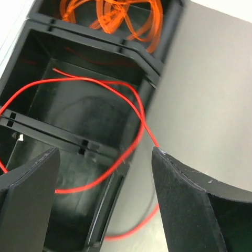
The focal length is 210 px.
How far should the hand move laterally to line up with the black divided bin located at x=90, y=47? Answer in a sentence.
The left/right gap between the gripper fingers and the black divided bin located at x=90, y=47 measures 1.7 cm to the left.
